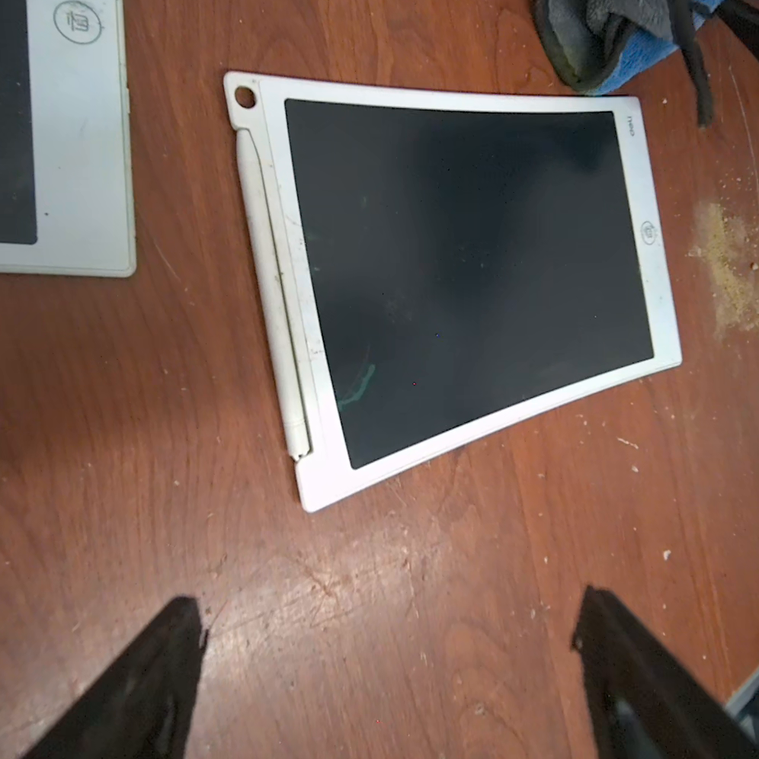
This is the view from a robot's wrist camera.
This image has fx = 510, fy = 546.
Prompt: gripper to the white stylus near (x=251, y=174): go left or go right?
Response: left

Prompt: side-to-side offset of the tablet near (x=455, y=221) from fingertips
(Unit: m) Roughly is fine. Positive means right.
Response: +0.03

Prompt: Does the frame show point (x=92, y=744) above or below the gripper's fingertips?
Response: below

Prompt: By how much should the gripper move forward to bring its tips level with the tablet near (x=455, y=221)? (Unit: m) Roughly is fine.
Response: 0.17

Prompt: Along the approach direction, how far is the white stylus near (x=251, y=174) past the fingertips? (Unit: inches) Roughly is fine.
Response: 5

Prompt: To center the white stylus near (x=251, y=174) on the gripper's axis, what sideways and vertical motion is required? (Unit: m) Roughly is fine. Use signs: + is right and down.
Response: -0.05, -0.05

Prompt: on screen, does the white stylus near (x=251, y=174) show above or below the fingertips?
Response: above

